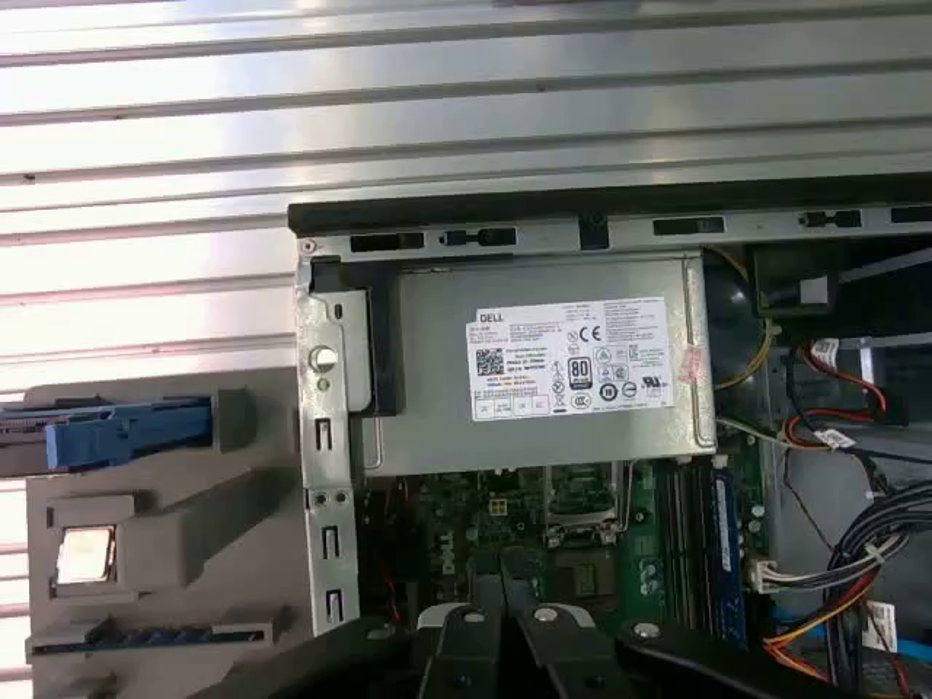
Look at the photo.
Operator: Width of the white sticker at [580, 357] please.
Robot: Probably around 43 mm.
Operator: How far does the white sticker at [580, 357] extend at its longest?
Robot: Roughly 77 mm.
